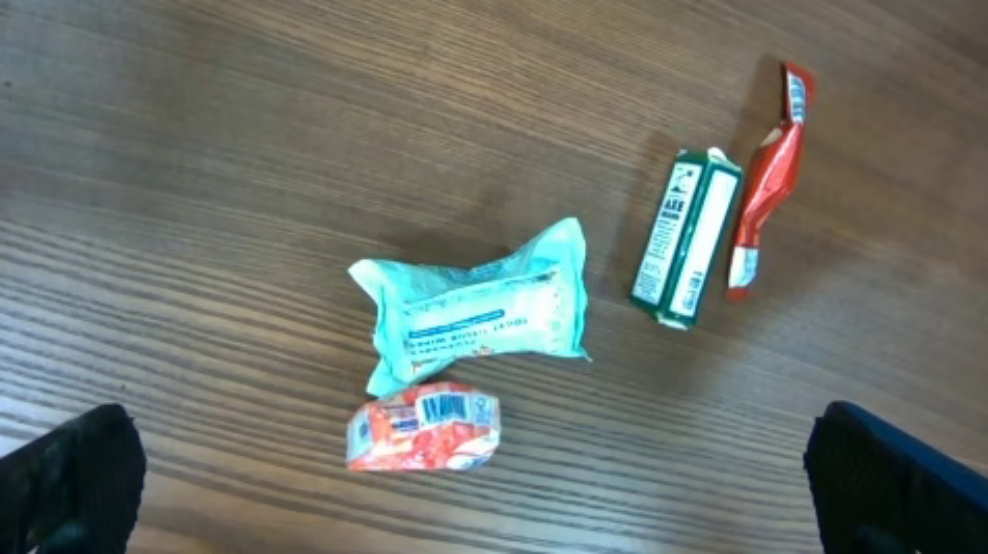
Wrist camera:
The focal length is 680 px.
Relative to the jaws, the side-to-side position of the teal packet at [507, 306] is 0.014 m right.
Lining my fingers up with the orange packet at [424, 430] takes a sideways move of 0.027 m left.
The remaining forward travel before the fingers are even with the teal packet at [507, 306] is 0.209 m.
The along-axis distance from the fingertips to the orange packet at [424, 430] works out to 0.175 m.
